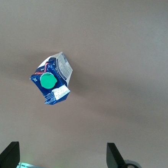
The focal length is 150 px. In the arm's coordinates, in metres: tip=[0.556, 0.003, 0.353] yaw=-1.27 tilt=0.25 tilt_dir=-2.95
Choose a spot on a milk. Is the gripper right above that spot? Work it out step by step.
Milk: pixel (51, 79)
Spot straight below the gripper: (72, 72)
Error right in the picture ≈ -0.036 m
Error up in the picture ≈ 0.031 m, ignoring height (the point only appears below the landing spot because of the viewpoint)
Picture right, in the arm's axes = (cos(yaw), sin(yaw)) = (cos(-1.27), sin(-1.27)) = (0.296, -0.955)
Picture up, in the arm's axes = (-sin(yaw), cos(yaw)) = (0.955, 0.296)
Move = error right × picture right + error up × picture up = -0.036 × (0.296, -0.955) + 0.031 × (0.955, 0.296) = (0.019, 0.044) m
Target = tip + move = (0.556, 0.003) + (0.019, 0.044) = (0.575, 0.047) m
Length of the move = √(0.019² + 0.044²) = 0.048 m
Lined up (within 0.02 m)? 0.048 ≥ 0.02, so no
